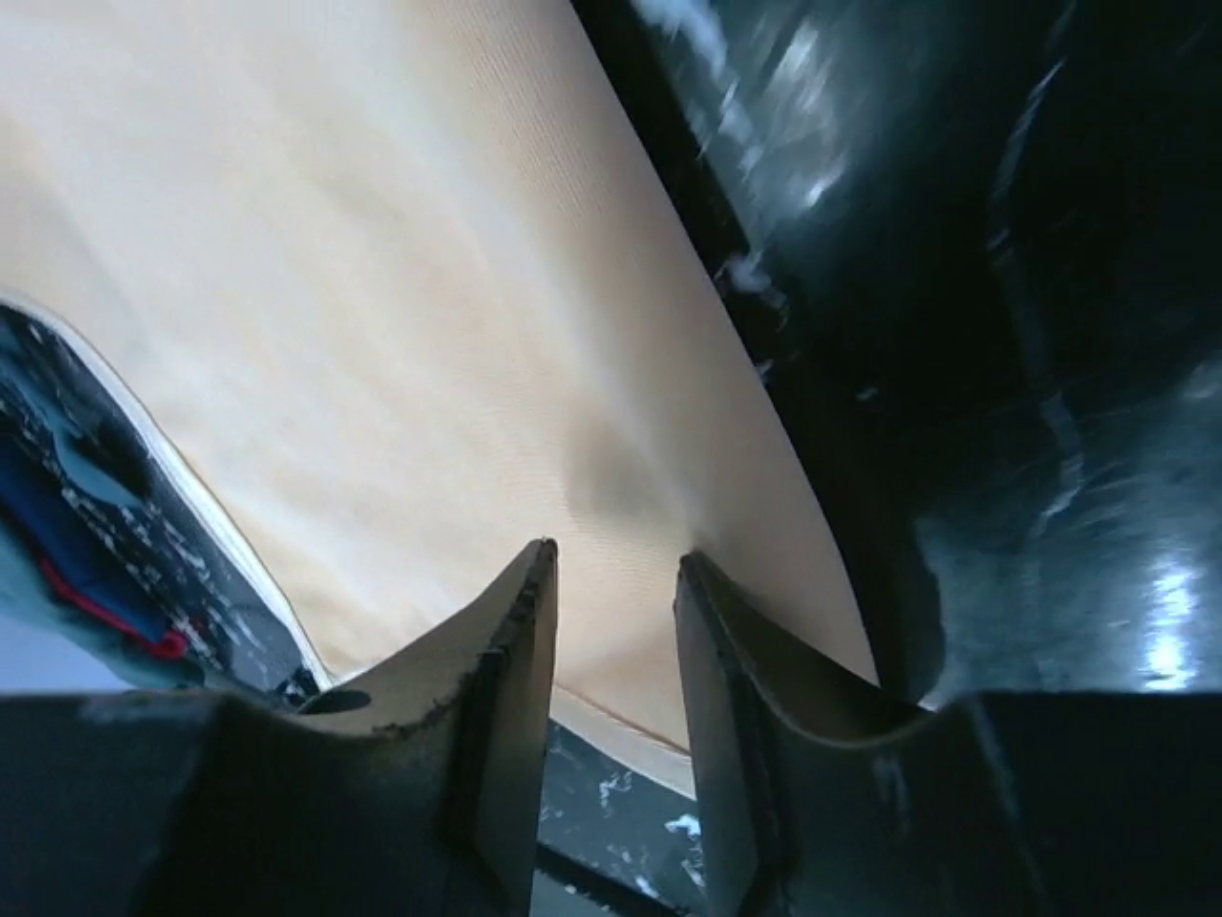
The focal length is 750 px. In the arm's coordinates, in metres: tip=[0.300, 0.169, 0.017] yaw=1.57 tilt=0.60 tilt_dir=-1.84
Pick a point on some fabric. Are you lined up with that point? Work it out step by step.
Fabric: at (367, 239)
Going straight down, the gripper lands at: (629, 541)
Error right in the picture ≈ -0.059 m
Error up in the picture ≈ 0.052 m
Picture right, in the arm's axes = (cos(yaw), sin(yaw)) = (cos(1.57), sin(1.57)) = (0.001, 1.000)
Picture up, in the arm's axes = (-sin(yaw), cos(yaw)) = (-1.000, 0.001)
Move = error right × picture right + error up × picture up = -0.059 × (0.001, 1.000) + 0.052 × (-1.000, 0.001) = (-0.052, -0.059) m
Target = tip + move = (0.300, 0.169) + (-0.052, -0.059) = (0.248, 0.110) m
Distance to move = √((-0.052)² + (-0.059)²) = 0.079 m
Lined up (within 0.02 m)? 0.079 ≥ 0.02, so no
